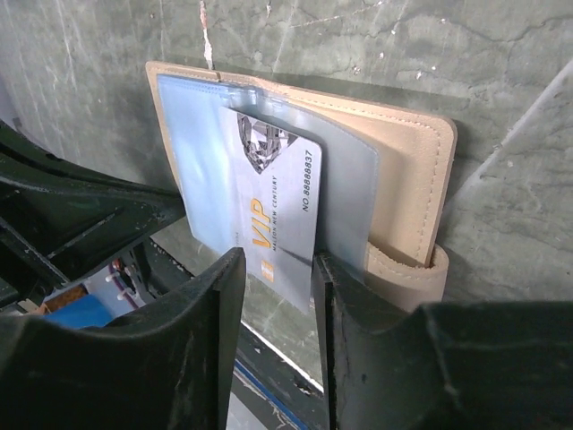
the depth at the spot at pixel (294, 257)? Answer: The camera sees the spot at pixel (294, 257) at a depth of 6.0 inches.
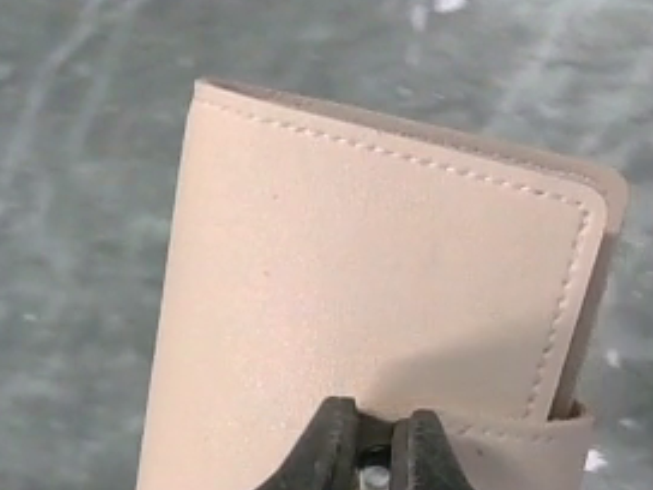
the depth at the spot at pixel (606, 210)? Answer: The camera sees the spot at pixel (606, 210) at a depth of 5.6 inches.
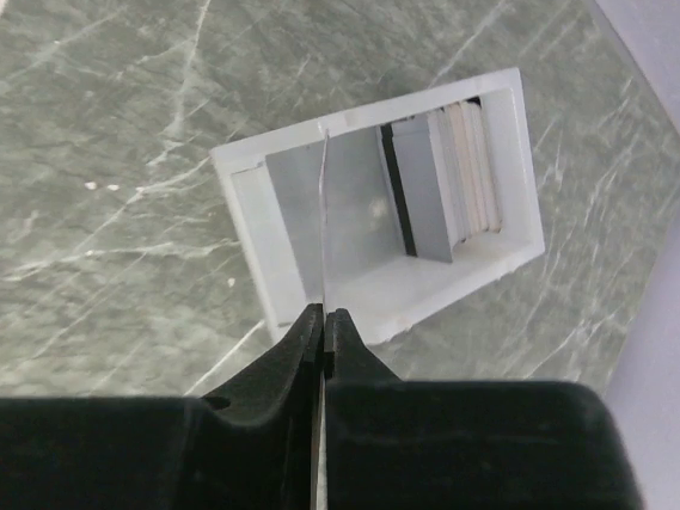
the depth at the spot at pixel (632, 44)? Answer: The camera sees the spot at pixel (632, 44) at a depth of 18.1 inches.
